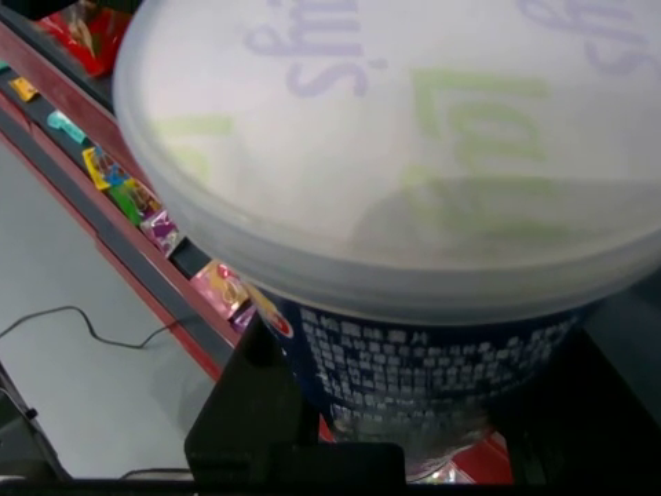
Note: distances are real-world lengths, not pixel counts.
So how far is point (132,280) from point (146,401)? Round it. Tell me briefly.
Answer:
Point (132,280) and point (146,401) sit about 0.3 m from each other.
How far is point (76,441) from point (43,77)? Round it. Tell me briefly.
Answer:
Between point (76,441) and point (43,77), the distance is 1.0 m.
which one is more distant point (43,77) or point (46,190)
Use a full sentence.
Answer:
Of the pair point (43,77) and point (46,190), the one farther out is point (46,190).
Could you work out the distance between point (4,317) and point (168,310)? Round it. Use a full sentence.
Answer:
The segment joining point (4,317) and point (168,310) has a length of 0.6 m.
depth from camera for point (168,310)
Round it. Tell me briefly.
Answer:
The depth of point (168,310) is 1.2 m.
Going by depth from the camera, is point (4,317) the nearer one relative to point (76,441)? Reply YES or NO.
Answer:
NO
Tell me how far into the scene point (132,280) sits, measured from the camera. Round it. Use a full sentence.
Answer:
The estimated depth of point (132,280) from the camera is 1.3 m.
